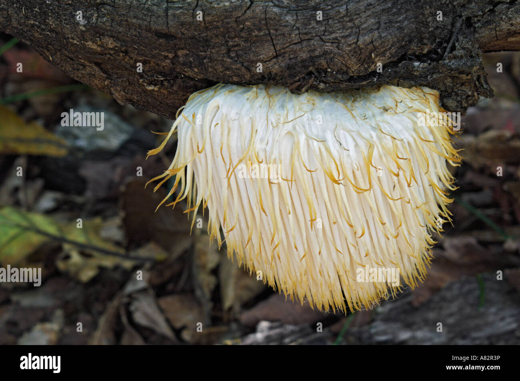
Would you say the lion's mane mushroom at (317, 185) or point (253, 319) is farther from the camera?
A. the lion's mane mushroom at (317, 185)
B. point (253, 319)
B.
Report the depth value at point (331, 128).
A. 19 cm
B. 6 cm
C. 33 cm
D. 11 cm
C.
What depth does the camera see point (154, 28) at?
A. 46 cm
B. 16 cm
C. 23 cm
D. 32 cm
D.
Determine the distance from point (248, 94) to the lion's mane mushroom at (317, 185).
A. 17 cm
B. 6 cm
C. 12 cm
D. 8 cm
B.
What depth does the camera see point (248, 94) at?
A. 34 cm
B. 54 cm
A.
What's the straight distance from point (253, 319) over to point (154, 28)?
A. 7 cm
B. 11 cm
C. 16 cm
D. 24 cm
D.
